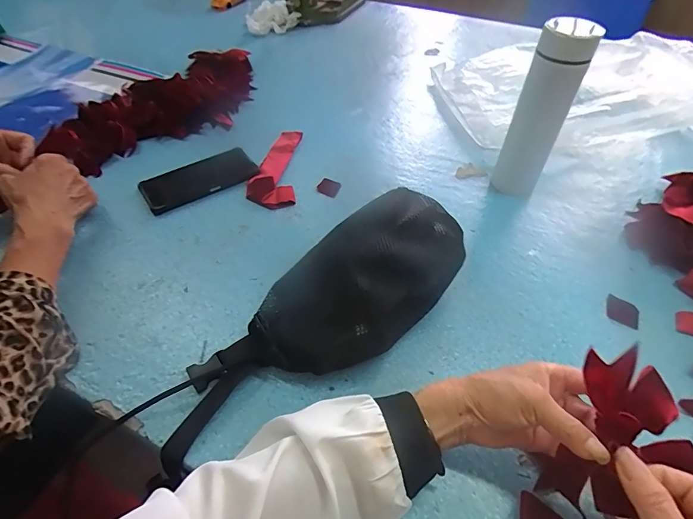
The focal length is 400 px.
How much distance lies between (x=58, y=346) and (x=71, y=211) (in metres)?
0.173

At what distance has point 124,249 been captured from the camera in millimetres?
523

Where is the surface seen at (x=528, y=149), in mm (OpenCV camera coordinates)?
(248, -150, 550)

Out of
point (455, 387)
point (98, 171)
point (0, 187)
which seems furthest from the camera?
point (98, 171)

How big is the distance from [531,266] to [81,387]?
1.692ft

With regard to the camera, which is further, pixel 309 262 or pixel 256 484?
pixel 309 262

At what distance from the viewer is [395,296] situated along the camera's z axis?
0.397 m

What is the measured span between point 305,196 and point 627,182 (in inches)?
18.89

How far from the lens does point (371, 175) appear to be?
0.621 metres

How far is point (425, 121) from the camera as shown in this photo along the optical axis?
73.4cm

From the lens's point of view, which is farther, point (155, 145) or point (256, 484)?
point (155, 145)

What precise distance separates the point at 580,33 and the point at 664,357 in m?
0.359

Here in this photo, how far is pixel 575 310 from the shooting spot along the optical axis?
1.514ft

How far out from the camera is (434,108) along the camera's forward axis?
773 millimetres

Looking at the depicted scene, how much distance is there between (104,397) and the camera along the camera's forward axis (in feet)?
1.281

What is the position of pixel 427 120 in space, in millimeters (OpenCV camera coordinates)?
(148, -254, 738)

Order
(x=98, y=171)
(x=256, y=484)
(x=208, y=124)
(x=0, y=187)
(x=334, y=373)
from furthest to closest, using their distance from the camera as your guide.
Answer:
(x=208, y=124) → (x=98, y=171) → (x=0, y=187) → (x=334, y=373) → (x=256, y=484)

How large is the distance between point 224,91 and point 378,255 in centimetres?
53.6

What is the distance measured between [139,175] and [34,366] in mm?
322

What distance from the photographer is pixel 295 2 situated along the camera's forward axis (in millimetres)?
1025

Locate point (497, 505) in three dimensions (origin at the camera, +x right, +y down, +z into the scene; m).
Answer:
(0.125, 0.203, 0.334)

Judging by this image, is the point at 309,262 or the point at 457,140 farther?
the point at 457,140

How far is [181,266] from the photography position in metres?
0.504
